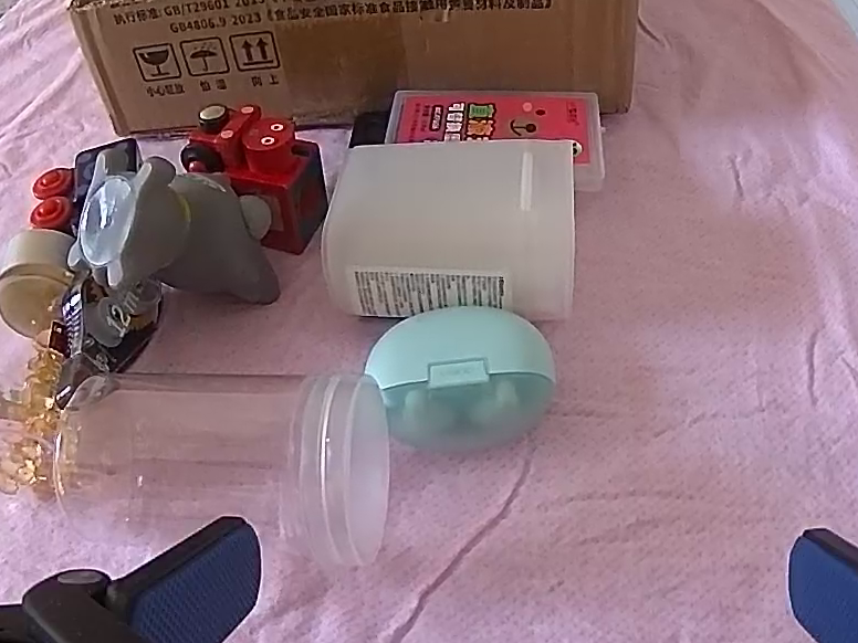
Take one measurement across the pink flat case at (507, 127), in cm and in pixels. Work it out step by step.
Actual span: about 8.9 cm
Opposite edges: (392, 108), (600, 143)
Span in the image = sqrt((600 - 392)^2 + (143 - 108)^2) = 211 px
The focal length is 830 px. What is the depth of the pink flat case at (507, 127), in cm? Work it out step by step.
Depth = focal length * actual span / span in the image = 830 * 8.9 / 211 = 35.0 cm
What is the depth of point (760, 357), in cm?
27.9
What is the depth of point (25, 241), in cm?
26.4
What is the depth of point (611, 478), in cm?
25.0
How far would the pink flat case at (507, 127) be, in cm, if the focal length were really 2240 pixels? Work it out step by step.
Depth = focal length * actual span / span in the image = 2240 * 8.9 / 211 = 94.5 cm
